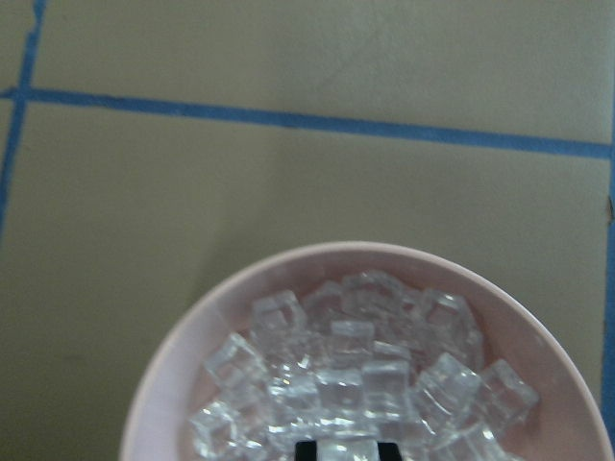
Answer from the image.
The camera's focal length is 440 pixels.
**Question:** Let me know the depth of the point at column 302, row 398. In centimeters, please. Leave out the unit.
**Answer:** 22

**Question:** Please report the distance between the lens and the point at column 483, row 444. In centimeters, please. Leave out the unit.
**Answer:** 22

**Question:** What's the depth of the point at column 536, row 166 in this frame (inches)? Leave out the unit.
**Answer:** 11

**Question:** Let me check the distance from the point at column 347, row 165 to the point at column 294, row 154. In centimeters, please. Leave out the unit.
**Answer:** 4

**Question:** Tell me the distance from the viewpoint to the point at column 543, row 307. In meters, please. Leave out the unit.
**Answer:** 0.28

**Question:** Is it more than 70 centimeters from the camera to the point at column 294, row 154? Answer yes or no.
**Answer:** No.

